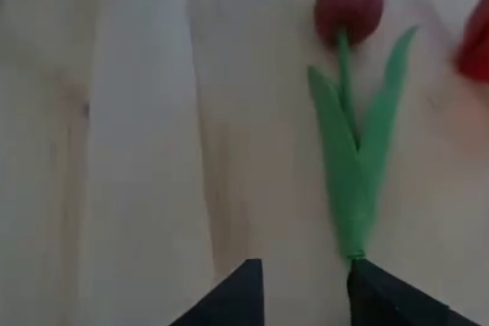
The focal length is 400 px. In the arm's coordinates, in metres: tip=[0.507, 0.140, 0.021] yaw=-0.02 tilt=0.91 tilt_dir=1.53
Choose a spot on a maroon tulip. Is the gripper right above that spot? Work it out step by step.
Maroon tulip: at (348, 12)
Going straight down, the gripper lands at: (302, 304)
Offset right in the picture ≈ 0.024 m
Offset up in the picture ≈ 0.132 m
Picture right, in the arm's axes = (cos(yaw), sin(yaw)) = (cos(-0.02), sin(-0.02)) = (1.000, -0.020)
Picture up, in the arm's axes = (-sin(yaw), cos(yaw)) = (0.020, 1.000)
Move = offset right × picture right + offset up × picture up = 0.024 × (1.000, -0.020) + 0.132 × (0.020, 1.000) = (0.027, 0.132) m
Goal = tip + move = (0.507, 0.140) + (0.027, 0.132) = (0.534, 0.272) m
Length of the move = √(0.027² + 0.132²) = 0.135 m
Lined up (within 0.02 m)? 0.135 ≥ 0.02, so no
